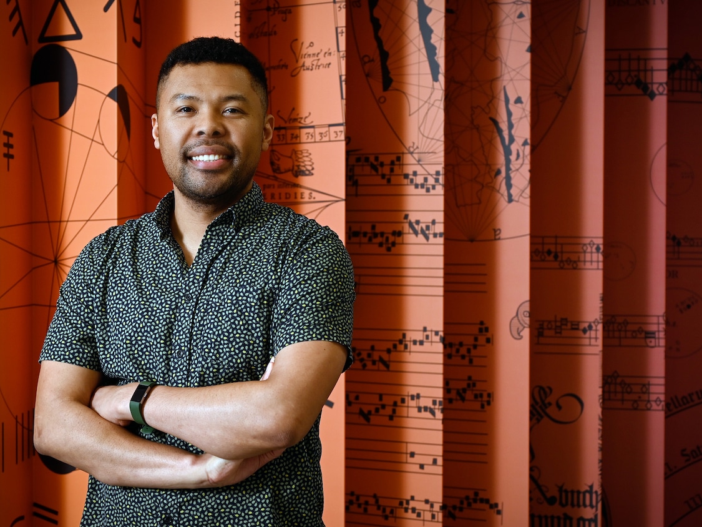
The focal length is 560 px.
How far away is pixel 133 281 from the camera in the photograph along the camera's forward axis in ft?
3.50

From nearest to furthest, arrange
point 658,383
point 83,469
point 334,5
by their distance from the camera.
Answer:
1. point 83,469
2. point 334,5
3. point 658,383

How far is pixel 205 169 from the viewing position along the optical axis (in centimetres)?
109

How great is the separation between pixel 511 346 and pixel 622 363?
20.8 inches

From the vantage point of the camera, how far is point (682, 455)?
2.35 m

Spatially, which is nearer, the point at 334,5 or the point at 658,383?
the point at 334,5

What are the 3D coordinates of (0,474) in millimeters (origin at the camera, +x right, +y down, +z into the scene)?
(-1016, 613, 1591)

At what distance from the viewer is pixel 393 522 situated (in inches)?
79.4

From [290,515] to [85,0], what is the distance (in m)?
1.62

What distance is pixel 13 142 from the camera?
1.63m

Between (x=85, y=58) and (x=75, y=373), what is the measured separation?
1.12 metres

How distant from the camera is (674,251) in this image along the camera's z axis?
7.77 ft

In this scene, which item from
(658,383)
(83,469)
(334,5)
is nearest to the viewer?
(83,469)

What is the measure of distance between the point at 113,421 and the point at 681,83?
2.44 meters

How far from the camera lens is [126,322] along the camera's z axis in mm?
1039

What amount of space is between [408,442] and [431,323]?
43cm

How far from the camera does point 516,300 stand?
6.78ft

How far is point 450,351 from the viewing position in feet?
6.95

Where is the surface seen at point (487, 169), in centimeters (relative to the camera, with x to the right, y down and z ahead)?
(50, -34, 207)

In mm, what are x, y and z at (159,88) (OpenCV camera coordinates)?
(-409, -372, 1183)

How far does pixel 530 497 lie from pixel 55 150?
6.88 ft

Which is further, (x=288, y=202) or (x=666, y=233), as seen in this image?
(x=666, y=233)

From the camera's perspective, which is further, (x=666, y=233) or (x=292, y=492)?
(x=666, y=233)
